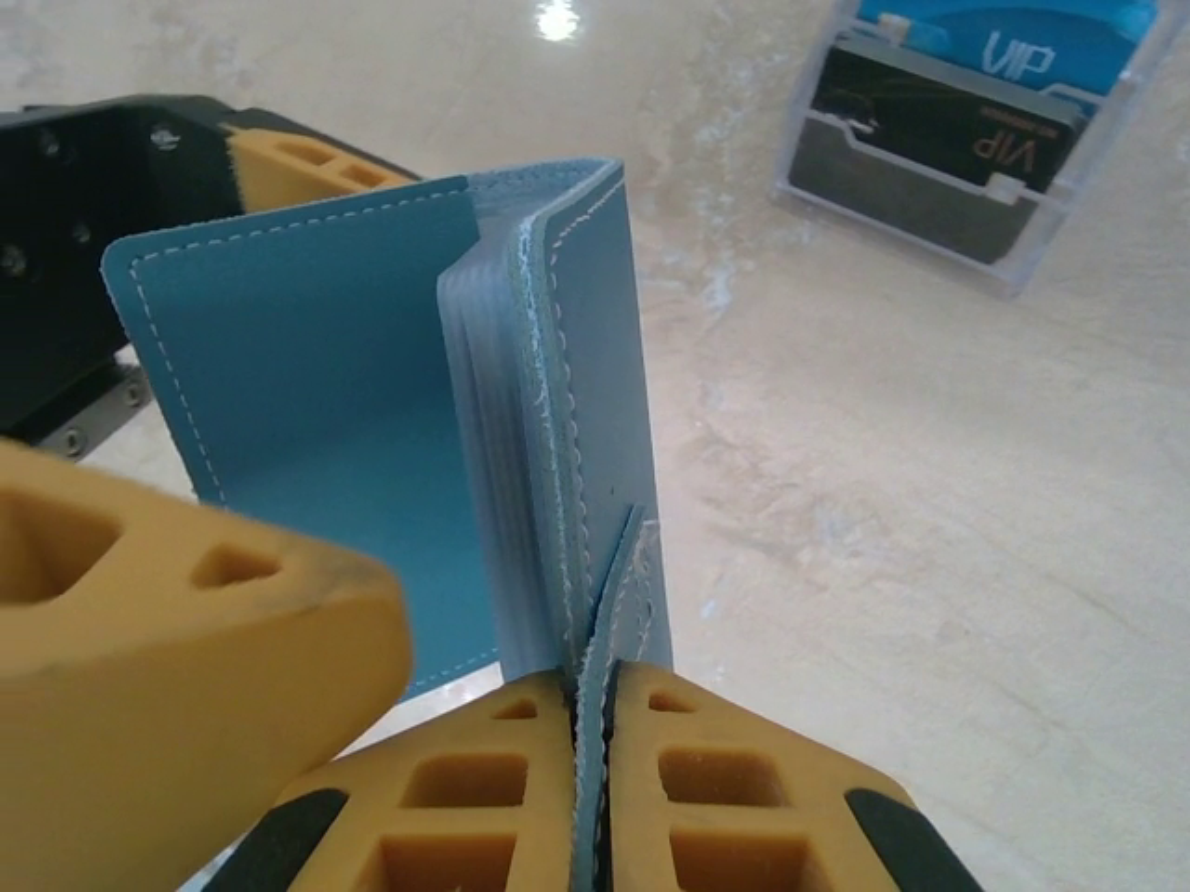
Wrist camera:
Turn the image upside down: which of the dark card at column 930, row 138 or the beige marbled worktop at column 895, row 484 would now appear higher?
The beige marbled worktop.

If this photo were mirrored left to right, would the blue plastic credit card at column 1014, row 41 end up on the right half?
No.

